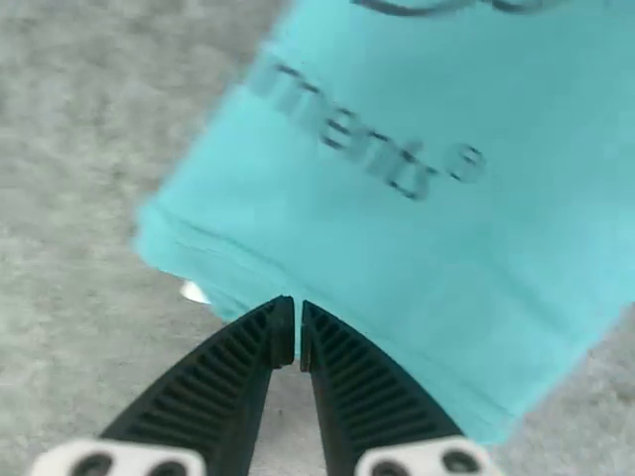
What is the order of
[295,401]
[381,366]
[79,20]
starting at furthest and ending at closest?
1. [295,401]
2. [79,20]
3. [381,366]

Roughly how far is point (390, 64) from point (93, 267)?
0.578 feet

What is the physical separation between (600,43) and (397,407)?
15.2 centimetres

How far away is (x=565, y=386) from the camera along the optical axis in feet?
0.849

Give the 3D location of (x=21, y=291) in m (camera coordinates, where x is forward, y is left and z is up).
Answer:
(0.234, 0.160, -0.027)

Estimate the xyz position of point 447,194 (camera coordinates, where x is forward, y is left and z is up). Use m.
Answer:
(0.166, -0.045, 0.016)

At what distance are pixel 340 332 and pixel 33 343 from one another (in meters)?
0.212

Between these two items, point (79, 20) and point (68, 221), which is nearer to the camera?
point (79, 20)

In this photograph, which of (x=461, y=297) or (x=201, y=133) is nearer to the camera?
(x=461, y=297)

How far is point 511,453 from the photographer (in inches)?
10.88

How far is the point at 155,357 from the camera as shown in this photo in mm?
249

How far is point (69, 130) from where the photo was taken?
206 millimetres

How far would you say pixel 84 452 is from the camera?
0.071 m

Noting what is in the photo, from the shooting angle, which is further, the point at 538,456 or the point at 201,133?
the point at 538,456

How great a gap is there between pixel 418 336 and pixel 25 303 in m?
0.205

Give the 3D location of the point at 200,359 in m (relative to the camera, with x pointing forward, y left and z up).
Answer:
(0.102, 0.029, -0.028)

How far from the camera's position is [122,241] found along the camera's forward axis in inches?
8.87

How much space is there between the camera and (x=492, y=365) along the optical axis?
0.169 metres

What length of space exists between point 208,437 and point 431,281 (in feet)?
0.356

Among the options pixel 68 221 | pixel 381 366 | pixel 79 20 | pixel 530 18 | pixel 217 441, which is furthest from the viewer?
pixel 68 221

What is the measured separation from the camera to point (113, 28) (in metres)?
0.192

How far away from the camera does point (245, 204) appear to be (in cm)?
16.3

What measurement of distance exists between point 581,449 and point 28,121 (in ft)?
1.163
